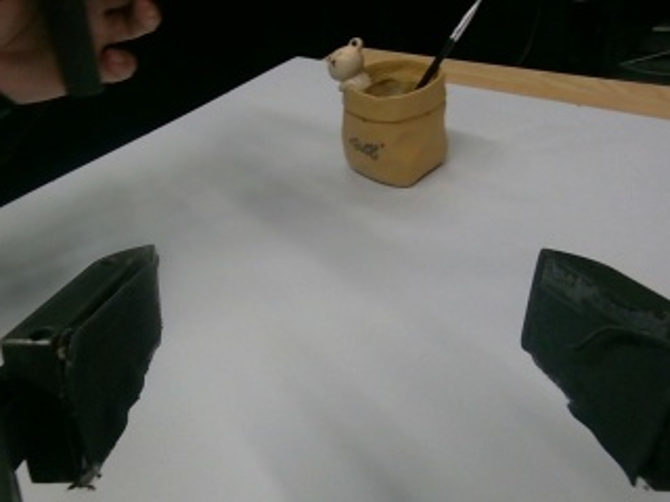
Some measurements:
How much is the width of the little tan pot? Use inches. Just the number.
2.9
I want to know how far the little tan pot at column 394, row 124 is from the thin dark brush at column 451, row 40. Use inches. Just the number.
2.8
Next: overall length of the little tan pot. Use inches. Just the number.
4.2
